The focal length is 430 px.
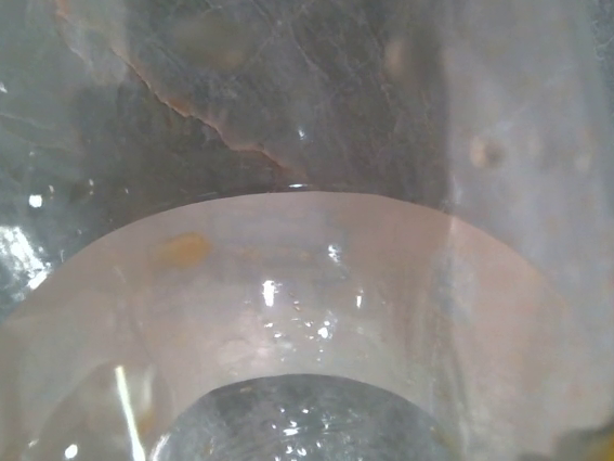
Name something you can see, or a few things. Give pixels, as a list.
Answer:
- clear bottle (311, 325)

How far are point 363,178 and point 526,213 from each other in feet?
0.209

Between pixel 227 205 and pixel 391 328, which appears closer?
pixel 227 205

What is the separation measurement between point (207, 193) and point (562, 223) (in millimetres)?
126

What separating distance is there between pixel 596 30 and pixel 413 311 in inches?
4.27

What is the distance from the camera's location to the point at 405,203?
13.5 centimetres

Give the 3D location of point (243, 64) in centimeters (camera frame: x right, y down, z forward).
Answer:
(-1.7, -4.4, 11.2)

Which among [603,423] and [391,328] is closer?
[391,328]

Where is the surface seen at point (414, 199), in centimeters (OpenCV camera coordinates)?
(3.4, -1.0, 13.6)

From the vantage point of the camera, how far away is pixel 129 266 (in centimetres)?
11.0

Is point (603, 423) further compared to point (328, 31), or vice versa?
point (603, 423)

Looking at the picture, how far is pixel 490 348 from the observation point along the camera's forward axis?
15.9cm

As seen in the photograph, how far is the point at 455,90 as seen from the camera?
0.131m

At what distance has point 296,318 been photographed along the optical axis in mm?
129

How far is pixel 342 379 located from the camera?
14.4cm

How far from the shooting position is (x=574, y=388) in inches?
7.12

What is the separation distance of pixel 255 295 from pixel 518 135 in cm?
10.0

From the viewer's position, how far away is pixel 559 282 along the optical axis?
0.162 metres
